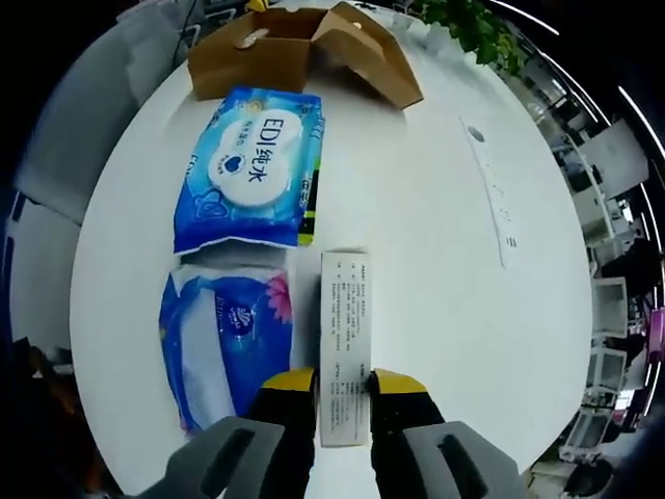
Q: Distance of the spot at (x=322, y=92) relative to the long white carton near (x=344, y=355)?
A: About 31 cm.
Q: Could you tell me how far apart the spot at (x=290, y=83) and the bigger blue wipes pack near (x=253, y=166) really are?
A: Estimated: 15 cm.
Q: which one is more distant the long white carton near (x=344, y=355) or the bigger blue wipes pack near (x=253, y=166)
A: That's the bigger blue wipes pack.
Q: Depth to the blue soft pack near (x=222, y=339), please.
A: Maybe 10 cm.
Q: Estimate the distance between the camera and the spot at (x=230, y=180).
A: Roughly 14 cm.
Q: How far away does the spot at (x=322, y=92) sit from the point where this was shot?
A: It's roughly 23 cm from the lens.
